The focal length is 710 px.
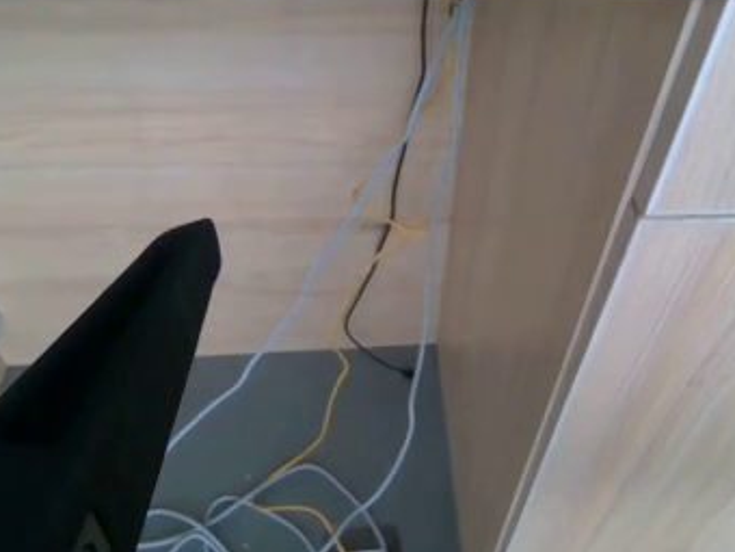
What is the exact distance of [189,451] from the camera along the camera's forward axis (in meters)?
1.19

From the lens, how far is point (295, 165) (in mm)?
978

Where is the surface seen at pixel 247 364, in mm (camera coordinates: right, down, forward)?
(-206, 158, 1279)

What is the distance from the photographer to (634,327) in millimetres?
442

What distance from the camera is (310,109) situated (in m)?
0.91

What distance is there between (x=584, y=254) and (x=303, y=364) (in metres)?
0.89

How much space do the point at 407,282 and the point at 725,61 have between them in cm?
87.2

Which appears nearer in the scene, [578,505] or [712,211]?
[712,211]

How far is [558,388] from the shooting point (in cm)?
50.5

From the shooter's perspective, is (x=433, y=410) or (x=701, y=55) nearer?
(x=701, y=55)

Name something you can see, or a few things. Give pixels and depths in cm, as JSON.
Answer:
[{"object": "floor", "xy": [290, 516], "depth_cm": 111.6}]

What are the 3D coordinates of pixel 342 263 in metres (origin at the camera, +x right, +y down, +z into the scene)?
(-0.036, -0.018, 1.123)

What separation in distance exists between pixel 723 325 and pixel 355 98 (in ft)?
1.89

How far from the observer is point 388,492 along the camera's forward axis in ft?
3.71

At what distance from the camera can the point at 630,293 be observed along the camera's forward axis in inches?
16.31

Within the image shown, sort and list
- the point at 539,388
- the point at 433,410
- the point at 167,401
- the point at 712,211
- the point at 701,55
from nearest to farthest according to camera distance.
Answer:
the point at 167,401 < the point at 701,55 < the point at 712,211 < the point at 539,388 < the point at 433,410

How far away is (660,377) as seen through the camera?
1.601 ft

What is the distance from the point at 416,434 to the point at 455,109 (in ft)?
1.84
